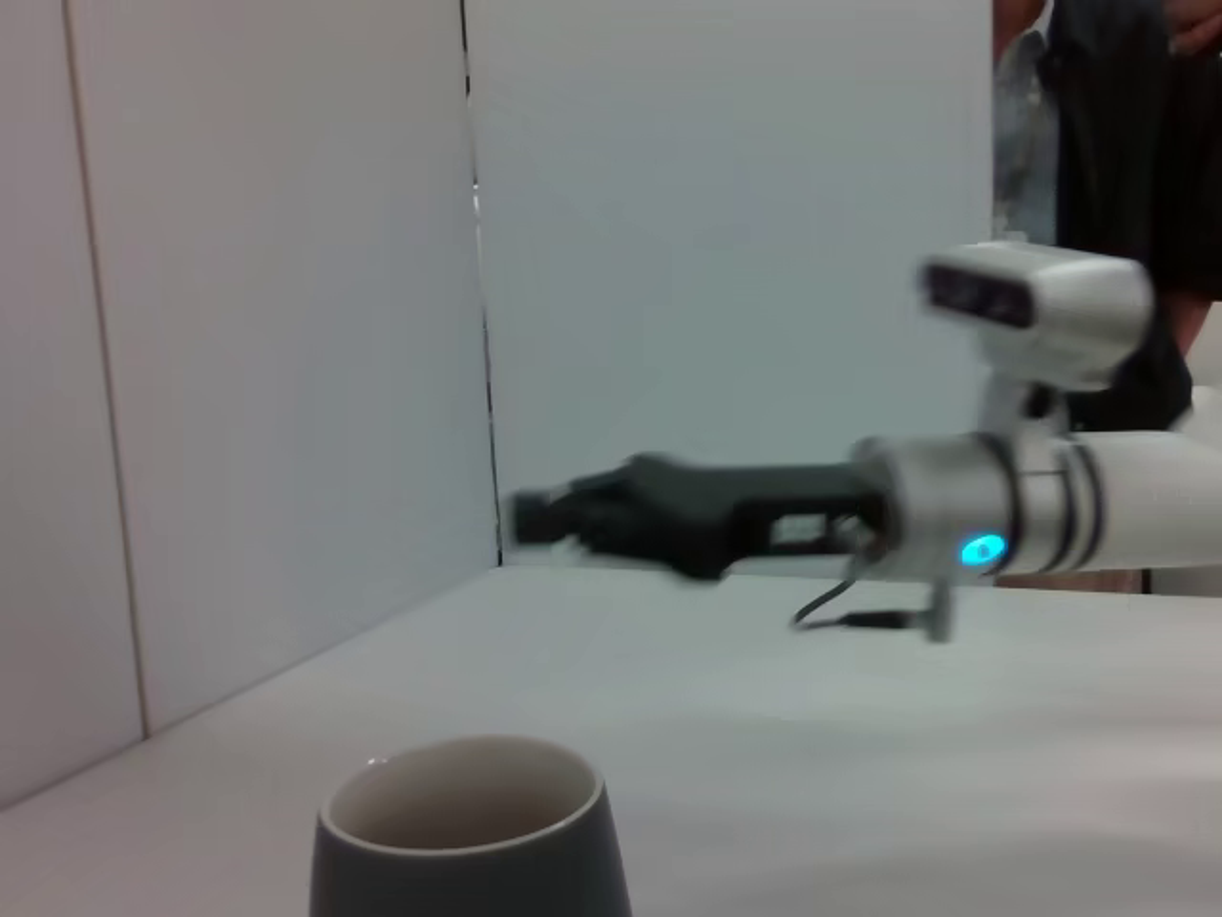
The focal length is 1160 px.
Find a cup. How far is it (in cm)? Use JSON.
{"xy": [485, 826], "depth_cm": 35.8}
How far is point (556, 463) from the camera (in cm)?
95.8
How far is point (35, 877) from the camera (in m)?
0.478
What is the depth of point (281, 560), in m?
0.719
